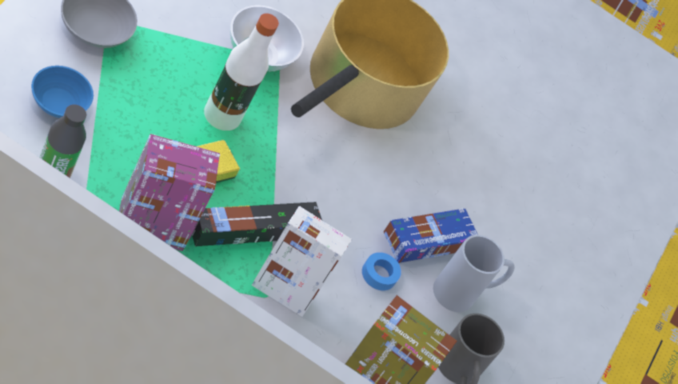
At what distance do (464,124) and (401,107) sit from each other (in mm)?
156

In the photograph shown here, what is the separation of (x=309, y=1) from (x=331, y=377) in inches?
47.14

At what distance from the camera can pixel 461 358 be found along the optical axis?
2497 mm

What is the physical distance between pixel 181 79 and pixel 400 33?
0.39m

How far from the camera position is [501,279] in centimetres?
262.3

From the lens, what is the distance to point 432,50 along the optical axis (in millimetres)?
2814

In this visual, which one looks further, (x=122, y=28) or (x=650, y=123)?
(x=650, y=123)

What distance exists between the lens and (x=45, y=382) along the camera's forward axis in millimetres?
2067

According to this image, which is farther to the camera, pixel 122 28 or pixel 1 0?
pixel 1 0

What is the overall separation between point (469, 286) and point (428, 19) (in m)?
0.49

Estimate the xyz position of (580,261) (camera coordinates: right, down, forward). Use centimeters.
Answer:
(38.7, 11.1, 276.6)

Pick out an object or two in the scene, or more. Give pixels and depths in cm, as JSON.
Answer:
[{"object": "bottle", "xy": [65, 140], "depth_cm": 239.6}]

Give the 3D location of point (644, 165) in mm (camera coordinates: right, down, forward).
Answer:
(521, -46, 2941)

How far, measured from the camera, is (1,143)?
5.962ft

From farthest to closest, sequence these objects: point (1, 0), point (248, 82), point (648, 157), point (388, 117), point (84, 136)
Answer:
1. point (1, 0)
2. point (648, 157)
3. point (388, 117)
4. point (248, 82)
5. point (84, 136)

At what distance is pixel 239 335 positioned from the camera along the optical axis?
6.000 ft

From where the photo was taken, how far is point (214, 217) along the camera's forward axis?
2509mm

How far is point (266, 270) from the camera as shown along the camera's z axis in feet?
8.12
